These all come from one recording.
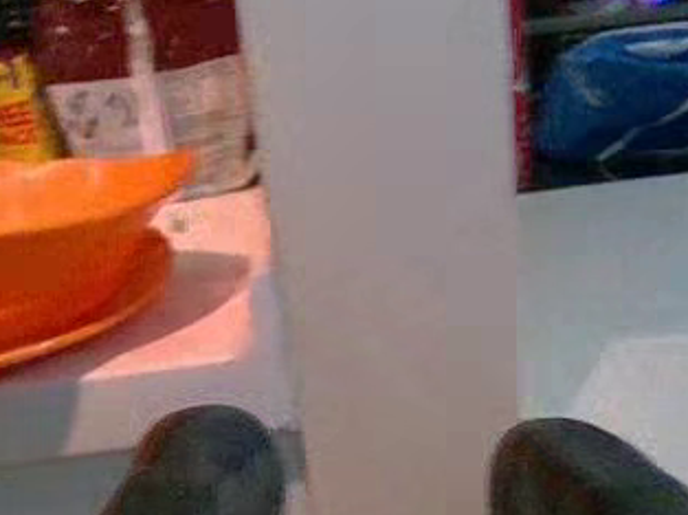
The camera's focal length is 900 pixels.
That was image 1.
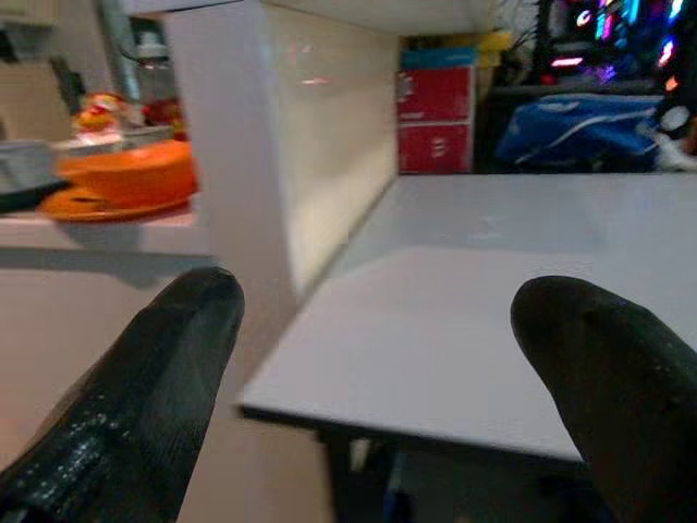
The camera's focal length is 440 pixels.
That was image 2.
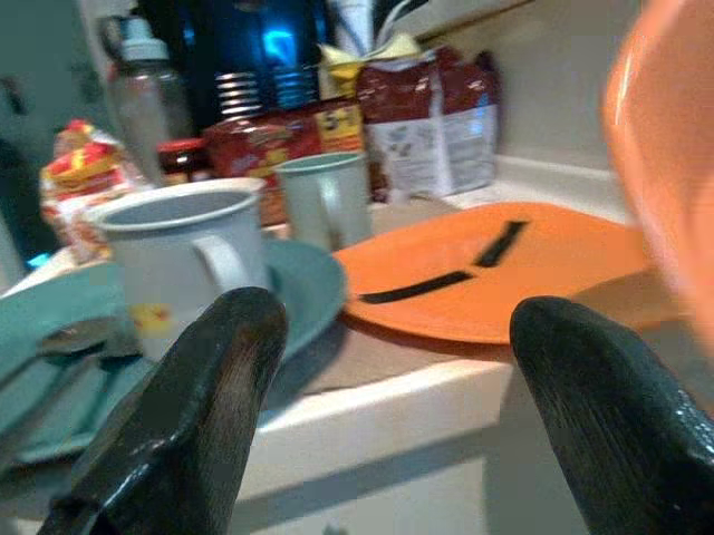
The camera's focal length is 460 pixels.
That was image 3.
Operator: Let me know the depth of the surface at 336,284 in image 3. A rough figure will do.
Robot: 26 cm
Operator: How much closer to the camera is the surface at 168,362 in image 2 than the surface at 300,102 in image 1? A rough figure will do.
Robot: 25 cm
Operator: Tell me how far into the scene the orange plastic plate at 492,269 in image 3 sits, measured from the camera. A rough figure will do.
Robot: 31 cm
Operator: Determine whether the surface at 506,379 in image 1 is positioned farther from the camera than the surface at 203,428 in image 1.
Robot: yes
